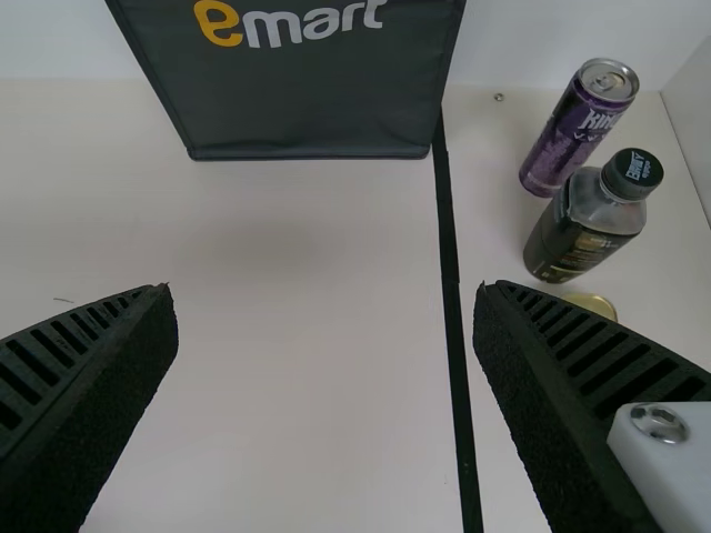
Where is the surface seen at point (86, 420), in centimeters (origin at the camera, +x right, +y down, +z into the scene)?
(-4.6, 2.6, 7.3)

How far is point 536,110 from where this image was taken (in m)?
0.576

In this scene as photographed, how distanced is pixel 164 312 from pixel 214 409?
1.110 ft

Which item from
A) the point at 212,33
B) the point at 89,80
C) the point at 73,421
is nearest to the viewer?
the point at 73,421

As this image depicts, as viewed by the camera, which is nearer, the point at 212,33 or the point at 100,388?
the point at 100,388

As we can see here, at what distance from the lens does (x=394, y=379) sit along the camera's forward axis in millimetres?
426

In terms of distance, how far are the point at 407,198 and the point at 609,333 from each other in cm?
44.1

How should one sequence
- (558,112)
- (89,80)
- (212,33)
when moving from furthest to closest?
(89,80) → (558,112) → (212,33)

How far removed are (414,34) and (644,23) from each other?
331 millimetres

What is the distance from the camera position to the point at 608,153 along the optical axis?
1.803 feet

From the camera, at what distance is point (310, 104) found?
17.67 inches

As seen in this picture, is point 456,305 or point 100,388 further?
point 456,305

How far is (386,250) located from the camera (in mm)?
484

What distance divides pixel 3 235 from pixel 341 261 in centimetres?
38.1

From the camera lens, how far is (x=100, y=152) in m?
0.535

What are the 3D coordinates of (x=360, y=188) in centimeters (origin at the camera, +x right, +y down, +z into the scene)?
(0.5, -9.2, 51.9)

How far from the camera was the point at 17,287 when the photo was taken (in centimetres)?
45.9

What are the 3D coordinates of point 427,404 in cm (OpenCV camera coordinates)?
(6.8, 13.3, 41.6)

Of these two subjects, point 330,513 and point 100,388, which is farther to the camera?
point 330,513

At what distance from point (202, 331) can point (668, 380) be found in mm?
427

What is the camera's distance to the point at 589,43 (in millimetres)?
535

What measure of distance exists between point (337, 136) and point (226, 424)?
32.9 centimetres

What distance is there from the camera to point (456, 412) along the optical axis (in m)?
0.414
